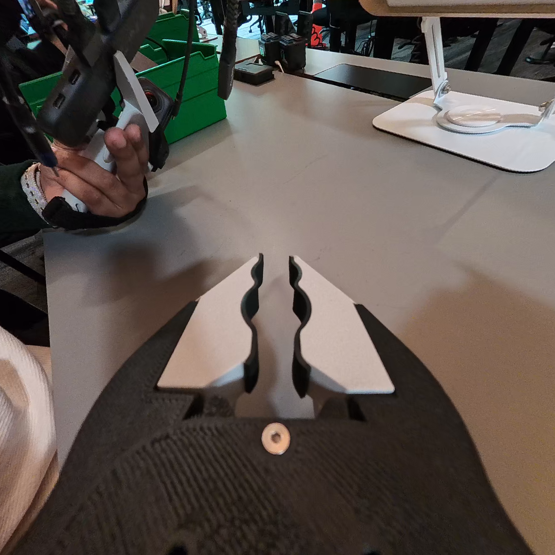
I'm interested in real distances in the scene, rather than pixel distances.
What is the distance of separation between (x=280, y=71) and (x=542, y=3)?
560mm

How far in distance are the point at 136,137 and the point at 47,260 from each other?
20.0 centimetres

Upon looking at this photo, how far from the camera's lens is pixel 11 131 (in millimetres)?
724

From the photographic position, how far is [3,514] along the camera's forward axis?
0.527 ft

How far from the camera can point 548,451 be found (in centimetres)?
12.6

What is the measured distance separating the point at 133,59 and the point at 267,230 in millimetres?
453

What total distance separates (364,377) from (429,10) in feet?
1.208

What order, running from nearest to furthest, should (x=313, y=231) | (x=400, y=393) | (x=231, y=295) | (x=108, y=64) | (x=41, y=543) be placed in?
(x=41, y=543) < (x=400, y=393) < (x=231, y=295) < (x=108, y=64) < (x=313, y=231)

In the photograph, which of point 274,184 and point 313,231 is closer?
point 313,231

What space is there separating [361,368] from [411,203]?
244mm

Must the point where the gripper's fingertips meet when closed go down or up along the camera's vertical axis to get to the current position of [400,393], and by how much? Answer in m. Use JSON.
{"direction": "down", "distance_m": 0.046}

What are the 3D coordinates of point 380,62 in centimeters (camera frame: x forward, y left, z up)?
(54.0, -24.0, 50.0)

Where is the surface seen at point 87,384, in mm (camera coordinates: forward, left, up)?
(181, 147, -83)

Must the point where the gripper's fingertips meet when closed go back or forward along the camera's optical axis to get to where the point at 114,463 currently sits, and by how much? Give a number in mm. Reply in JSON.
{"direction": "back", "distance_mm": 104}

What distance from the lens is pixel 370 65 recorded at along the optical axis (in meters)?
0.538

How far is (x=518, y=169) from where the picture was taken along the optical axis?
10.09 inches

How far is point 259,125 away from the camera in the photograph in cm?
42.3

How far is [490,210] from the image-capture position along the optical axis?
0.232 metres

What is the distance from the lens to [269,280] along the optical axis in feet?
0.712

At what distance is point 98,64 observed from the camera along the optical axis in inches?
5.62

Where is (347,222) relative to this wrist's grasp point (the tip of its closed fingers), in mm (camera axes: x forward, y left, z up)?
(96, -75, 44)

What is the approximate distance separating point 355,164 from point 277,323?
247 millimetres

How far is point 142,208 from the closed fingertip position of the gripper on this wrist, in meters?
0.257

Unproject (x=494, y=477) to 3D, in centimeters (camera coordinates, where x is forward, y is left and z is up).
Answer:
(12.3, -11.4, -10.5)

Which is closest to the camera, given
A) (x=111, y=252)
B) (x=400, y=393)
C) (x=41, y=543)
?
(x=41, y=543)

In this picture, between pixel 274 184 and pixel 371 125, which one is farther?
pixel 371 125

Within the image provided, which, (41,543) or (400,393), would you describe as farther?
(400,393)
